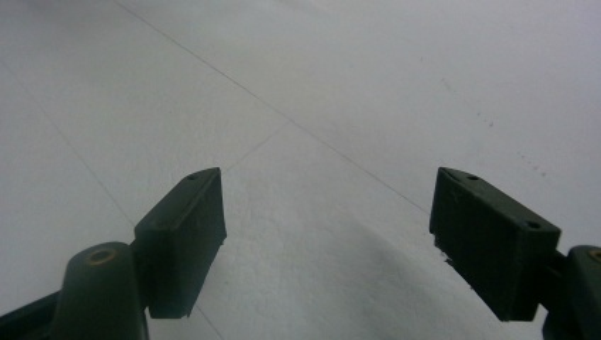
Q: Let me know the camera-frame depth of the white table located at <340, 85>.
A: I'd estimate 19.0 cm.
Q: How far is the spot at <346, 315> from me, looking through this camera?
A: Looks like 11.8 cm.
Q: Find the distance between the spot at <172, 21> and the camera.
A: It's about 23.3 cm away.
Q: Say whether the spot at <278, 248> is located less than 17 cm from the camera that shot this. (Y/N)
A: Y
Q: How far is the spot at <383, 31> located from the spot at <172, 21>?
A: ~15.8 cm
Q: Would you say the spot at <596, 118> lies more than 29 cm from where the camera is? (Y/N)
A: N
